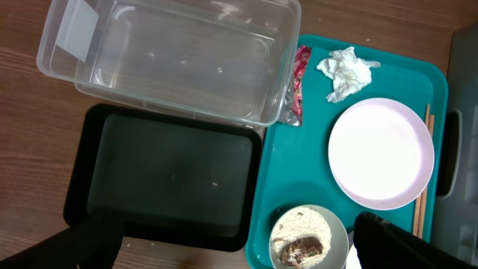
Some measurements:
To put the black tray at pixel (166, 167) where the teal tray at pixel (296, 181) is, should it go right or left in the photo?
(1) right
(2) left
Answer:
(1) right
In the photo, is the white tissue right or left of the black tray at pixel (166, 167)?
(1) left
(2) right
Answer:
(2) right
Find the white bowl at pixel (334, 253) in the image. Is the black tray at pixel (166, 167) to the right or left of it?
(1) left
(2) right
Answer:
(1) left
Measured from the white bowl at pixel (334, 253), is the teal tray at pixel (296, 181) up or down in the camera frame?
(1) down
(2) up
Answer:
(2) up
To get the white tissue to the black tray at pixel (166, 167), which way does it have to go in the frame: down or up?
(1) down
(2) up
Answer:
(1) down
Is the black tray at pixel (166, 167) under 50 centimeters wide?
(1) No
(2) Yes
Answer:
(2) Yes
